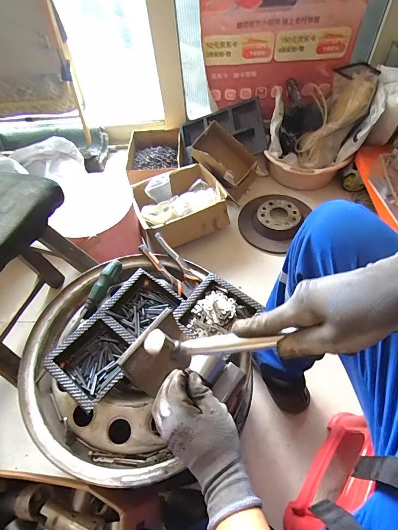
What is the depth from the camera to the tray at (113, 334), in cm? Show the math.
Edges: (164, 285), (62, 389)
True size across the view ≈ 24.9 cm
Size in the image = √((164 - 62)² + (389 - 285)²) = 146 px
Focal length ≈ 310 px
Depth = focal length × true size / size in the image = 310 × 24.9 / 146 = 52.9 cm
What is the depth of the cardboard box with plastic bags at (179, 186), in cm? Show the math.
Edges: (138, 222), (225, 191)
True size across the view ≈ 31.6 cm
Size in the image = √((225 - 138)² + (222 - 191)²) = 92 px
Depth = focal length × true size / size in the image = 310 × 31.6 / 92 = 106.5 cm
